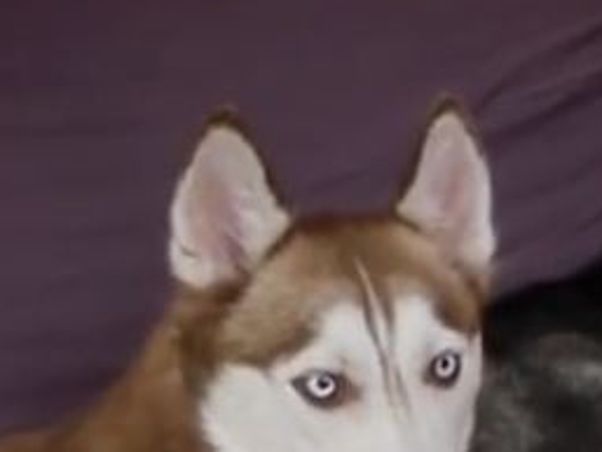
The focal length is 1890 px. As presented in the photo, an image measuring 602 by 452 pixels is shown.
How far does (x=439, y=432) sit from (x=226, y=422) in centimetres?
18

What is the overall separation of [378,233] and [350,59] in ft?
2.29

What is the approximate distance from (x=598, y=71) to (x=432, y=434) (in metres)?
0.92

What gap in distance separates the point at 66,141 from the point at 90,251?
121mm

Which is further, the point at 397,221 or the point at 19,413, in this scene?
the point at 19,413

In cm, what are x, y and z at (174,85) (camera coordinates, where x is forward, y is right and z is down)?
(208, -13, -15)

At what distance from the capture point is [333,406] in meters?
1.38

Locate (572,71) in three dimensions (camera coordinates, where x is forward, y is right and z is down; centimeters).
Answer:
(218, 31, -18)

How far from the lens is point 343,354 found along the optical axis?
1.37m

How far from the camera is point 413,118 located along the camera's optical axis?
6.96 ft

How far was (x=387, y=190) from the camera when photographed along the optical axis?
82.4 inches

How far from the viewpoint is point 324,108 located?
211 cm

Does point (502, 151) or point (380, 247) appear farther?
point (502, 151)

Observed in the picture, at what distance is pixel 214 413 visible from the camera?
147cm

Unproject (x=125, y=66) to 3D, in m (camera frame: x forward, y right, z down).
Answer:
(2.07, -0.19, -0.17)

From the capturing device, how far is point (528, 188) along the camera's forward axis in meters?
2.15

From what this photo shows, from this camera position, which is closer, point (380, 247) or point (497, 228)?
point (380, 247)

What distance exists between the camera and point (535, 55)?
218 cm

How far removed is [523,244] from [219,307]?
2.44ft

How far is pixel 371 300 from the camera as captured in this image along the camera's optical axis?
54.7 inches

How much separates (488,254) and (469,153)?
88mm
